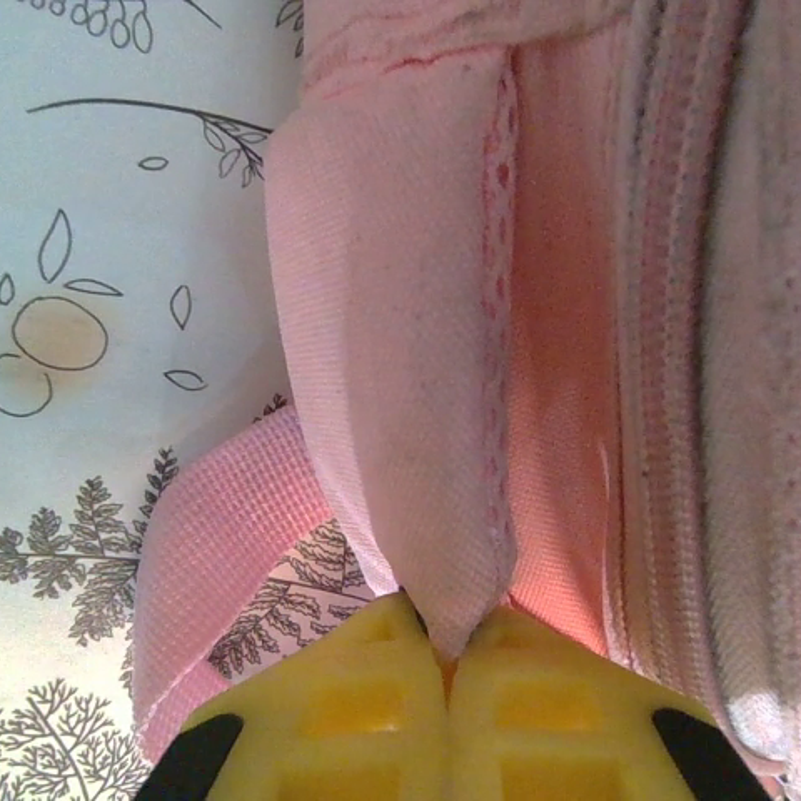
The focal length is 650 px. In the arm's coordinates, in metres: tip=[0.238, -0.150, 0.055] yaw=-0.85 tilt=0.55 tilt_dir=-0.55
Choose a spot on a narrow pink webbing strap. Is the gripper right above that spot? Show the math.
Narrow pink webbing strap: at (237, 508)
Spot straight below the gripper: (334, 520)
Gap right in the image ≈ -0.020 m
Gap up in the image ≈ 0.011 m
Image right, in the arm's axes = (cos(yaw), sin(yaw)) = (cos(-0.85), sin(-0.85)) = (0.660, -0.751)
Image up, in the arm's axes = (-sin(yaw), cos(yaw)) = (0.751, 0.660)
Move = gap right × image right + gap up × image up = -0.020 × (0.660, -0.751) + 0.011 × (0.751, 0.660) = (-0.005, 0.022) m
Goal = tip + move = (0.238, -0.150) + (-0.005, 0.022) = (0.233, -0.128) m
Length of the move = √((-0.005)² + 0.022²) = 0.023 m
Lined up (within 0.02 m)? 0.023 ≥ 0.02, so no
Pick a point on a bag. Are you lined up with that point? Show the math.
Bag: at (616, 259)
Spot straight below the gripper: (334, 520)
Gap right in the image ≈ 0.019 m
Gap up in the image ≈ 0.053 m
Image right, in the arm's axes = (cos(yaw), sin(yaw)) = (cos(-0.85), sin(-0.85)) = (0.660, -0.751)
Image up, in the arm's axes = (-sin(yaw), cos(yaw)) = (0.751, 0.660)
Move = gap right × image right + gap up × image up = 0.019 × (0.660, -0.751) + 0.053 × (0.751, 0.660) = (0.052, 0.021) m
Goal = tip + move = (0.238, -0.150) + (0.052, 0.021) = (0.290, -0.129) m
Length of the move = √(0.052² + 0.021²) = 0.056 m
Lined up (within 0.02 m)? 0.056 ≥ 0.02, so no
